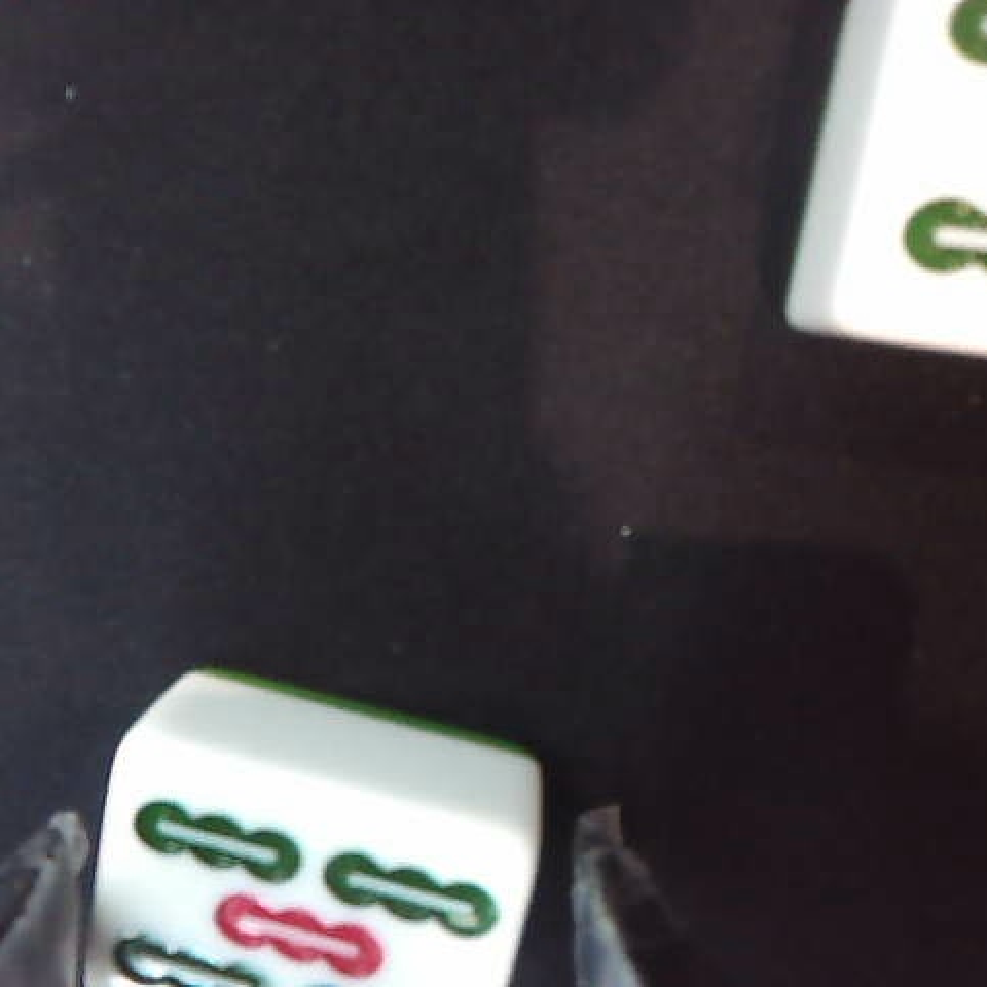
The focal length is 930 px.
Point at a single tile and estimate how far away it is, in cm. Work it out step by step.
Location: (321, 852)
Opposite edges: (101, 829), (539, 829)
Span in pixels = 539 - 101 = 438 px
True span ≈ 4.4 cm
Depth = focal length × true span / span in pixels = 930 × 4.4 / 438 = 9.3 cm
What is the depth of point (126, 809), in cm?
9.5
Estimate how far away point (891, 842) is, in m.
0.106
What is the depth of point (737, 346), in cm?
9.8
